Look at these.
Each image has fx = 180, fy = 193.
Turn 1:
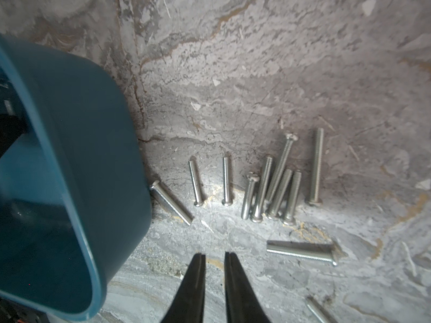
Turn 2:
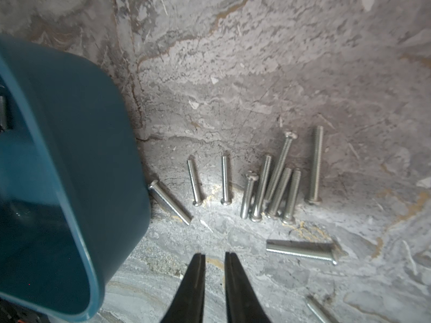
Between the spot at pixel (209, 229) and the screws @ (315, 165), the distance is 0.090 m.
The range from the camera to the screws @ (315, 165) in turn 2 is 0.103 m.
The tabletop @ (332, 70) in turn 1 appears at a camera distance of 0.091 m.
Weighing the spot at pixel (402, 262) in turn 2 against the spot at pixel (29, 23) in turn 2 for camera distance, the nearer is the spot at pixel (402, 262) in turn 2.
